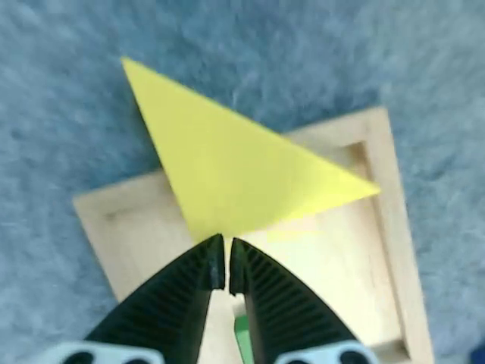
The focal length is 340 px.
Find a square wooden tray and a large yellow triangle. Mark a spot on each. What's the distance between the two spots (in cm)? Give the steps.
Square wooden tray: at (398, 228), depth ≈ 13.3 cm
Large yellow triangle: at (228, 171), depth ≈ 12.7 cm
Offset in the image plane ≈ 6.9 cm
Depth offset = 13.3 - 12.7 = 0.6 cm
Distance = √(offset in the image plane² + depth offset²) = √(6.9² + 0.6²) = 6.9 cm
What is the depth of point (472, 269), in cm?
14.5
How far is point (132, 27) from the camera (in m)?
0.122
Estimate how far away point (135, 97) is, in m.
0.128
